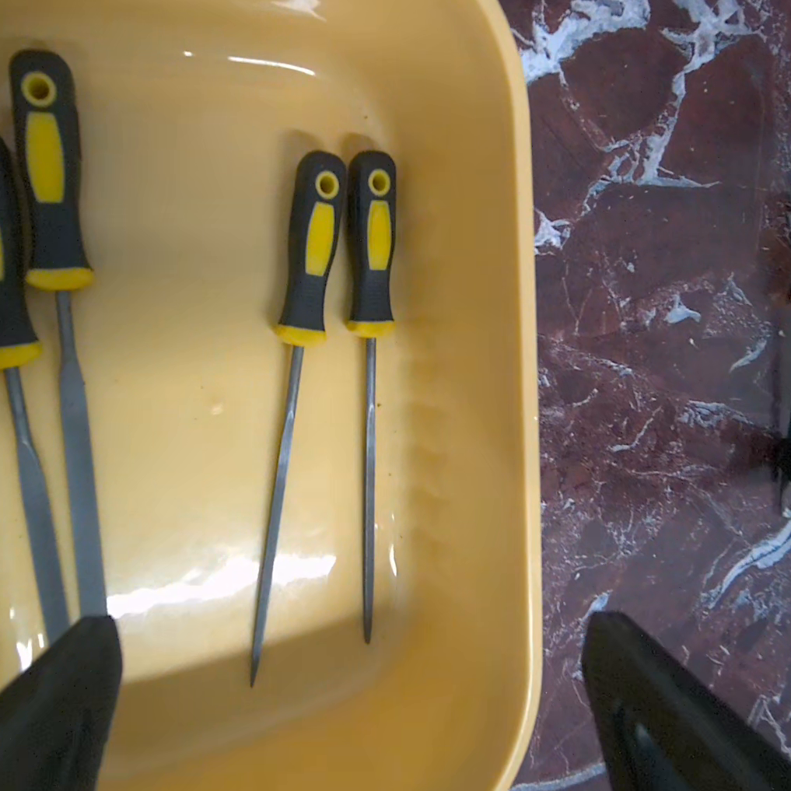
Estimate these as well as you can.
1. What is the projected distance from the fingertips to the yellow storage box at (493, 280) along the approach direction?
0.083m.
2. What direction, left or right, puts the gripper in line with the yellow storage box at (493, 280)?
Right.
